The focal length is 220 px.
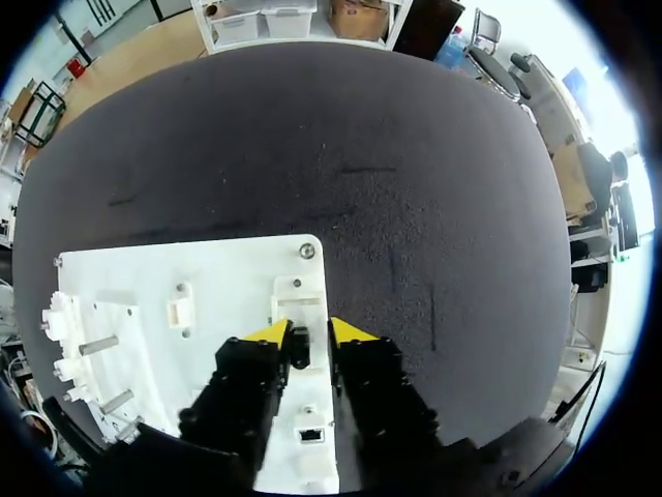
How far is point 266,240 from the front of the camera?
13.2 cm

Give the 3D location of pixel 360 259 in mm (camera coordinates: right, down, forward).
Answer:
(28, 11, 144)

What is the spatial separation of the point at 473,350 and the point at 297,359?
0.16 m

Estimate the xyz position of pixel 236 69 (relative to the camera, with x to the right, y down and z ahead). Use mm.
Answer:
(-83, -173, 158)

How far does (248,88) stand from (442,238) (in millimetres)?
210

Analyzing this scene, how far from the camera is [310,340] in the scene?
0.352 feet

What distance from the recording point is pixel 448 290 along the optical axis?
0.15 m

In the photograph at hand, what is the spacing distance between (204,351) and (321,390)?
0.268ft

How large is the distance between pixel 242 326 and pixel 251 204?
0.263ft

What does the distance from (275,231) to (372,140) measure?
0.10m

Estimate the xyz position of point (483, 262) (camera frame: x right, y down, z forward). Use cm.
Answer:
(14.6, 1.8, 15.4)

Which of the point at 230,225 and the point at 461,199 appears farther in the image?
the point at 461,199

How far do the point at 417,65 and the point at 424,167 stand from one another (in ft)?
0.52

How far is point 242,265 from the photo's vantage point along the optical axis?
12.9 centimetres

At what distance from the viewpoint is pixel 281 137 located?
0.15 m

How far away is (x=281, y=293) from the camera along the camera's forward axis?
0.414ft

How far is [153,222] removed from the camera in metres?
0.13

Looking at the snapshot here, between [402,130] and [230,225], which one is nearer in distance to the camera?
[230,225]

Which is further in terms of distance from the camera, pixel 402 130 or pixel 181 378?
pixel 402 130

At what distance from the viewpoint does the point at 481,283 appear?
0.496 ft

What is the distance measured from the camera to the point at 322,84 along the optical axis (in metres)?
0.16
